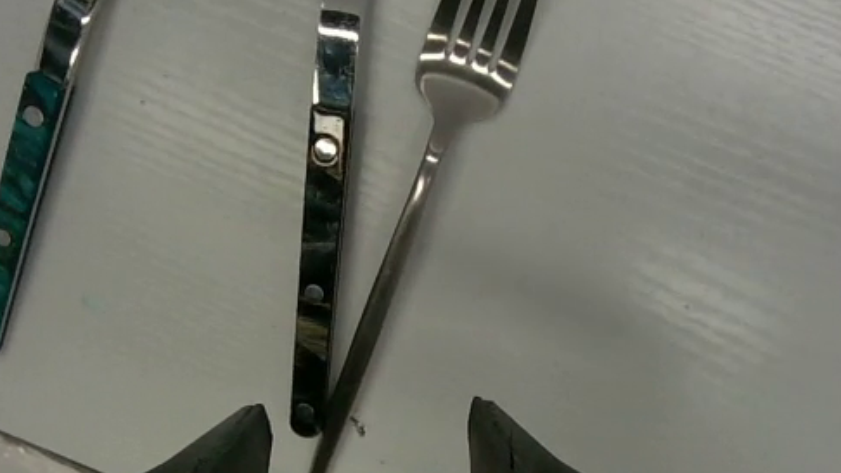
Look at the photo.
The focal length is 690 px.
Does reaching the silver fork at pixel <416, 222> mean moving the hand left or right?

Right.

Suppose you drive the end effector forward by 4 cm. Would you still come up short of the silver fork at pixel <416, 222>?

Yes.

